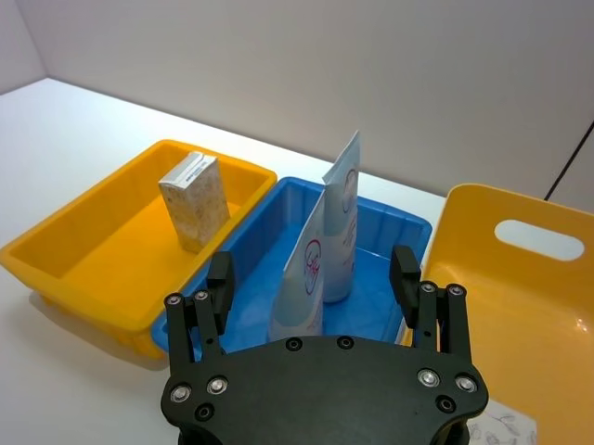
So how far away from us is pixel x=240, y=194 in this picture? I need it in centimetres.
46.6 centimetres.

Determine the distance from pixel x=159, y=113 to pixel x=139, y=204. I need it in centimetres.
26.0 centimetres.

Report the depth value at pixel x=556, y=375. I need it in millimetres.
332 millimetres.

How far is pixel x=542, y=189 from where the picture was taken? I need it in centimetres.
44.0 centimetres.

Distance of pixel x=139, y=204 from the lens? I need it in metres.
0.462 metres.

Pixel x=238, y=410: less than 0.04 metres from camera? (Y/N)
N.

